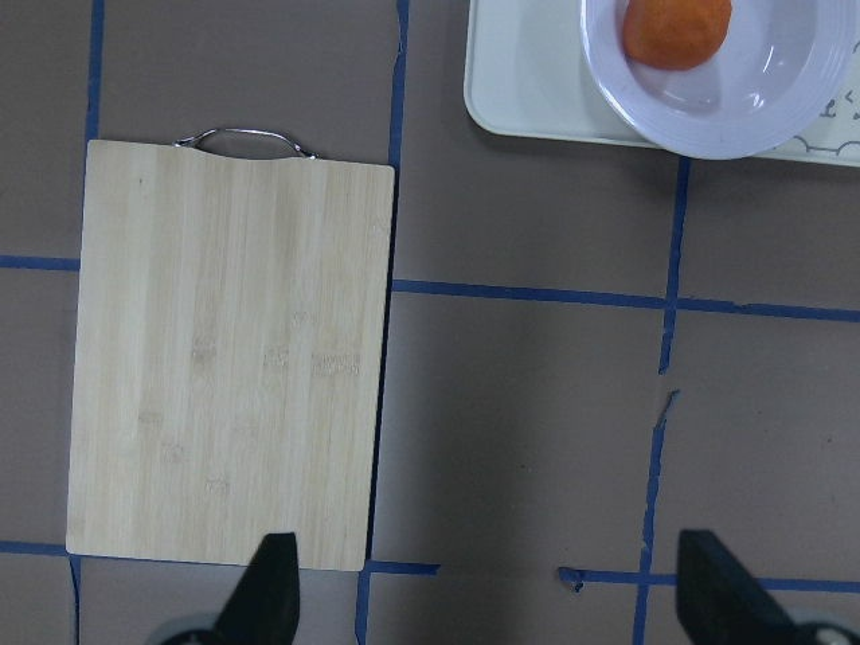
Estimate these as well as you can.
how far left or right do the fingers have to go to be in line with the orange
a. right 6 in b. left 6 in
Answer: a. right 6 in
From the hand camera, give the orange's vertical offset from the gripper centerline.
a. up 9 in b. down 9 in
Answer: a. up 9 in
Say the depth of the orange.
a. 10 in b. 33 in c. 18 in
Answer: c. 18 in
